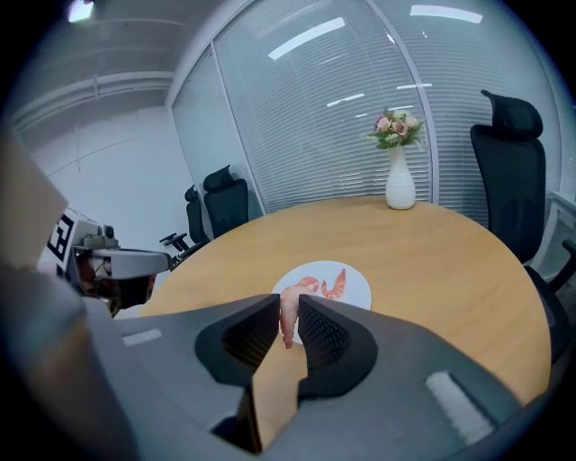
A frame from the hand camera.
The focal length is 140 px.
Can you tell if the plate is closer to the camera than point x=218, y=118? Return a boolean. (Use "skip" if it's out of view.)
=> true
